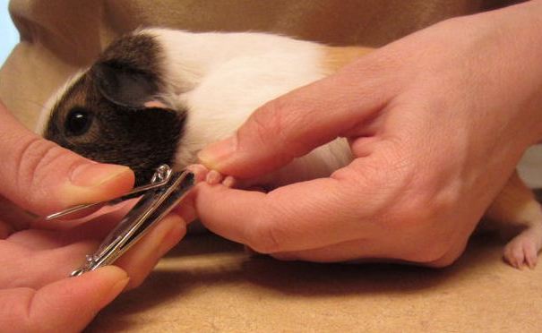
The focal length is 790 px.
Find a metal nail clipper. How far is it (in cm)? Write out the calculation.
Position in the image: (137, 217)
Edges: (71, 274), (189, 172)
Apparent span = √((189 − 71)² + (274 − 172)²) = 156 px
Real span ≈ 5.7 cm
Distance from the camera = focal length × real span / apparent span = 790 × 5.7 / 156 = 28.9 cm
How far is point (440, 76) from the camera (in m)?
0.290
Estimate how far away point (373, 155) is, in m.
0.282
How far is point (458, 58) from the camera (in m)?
0.295
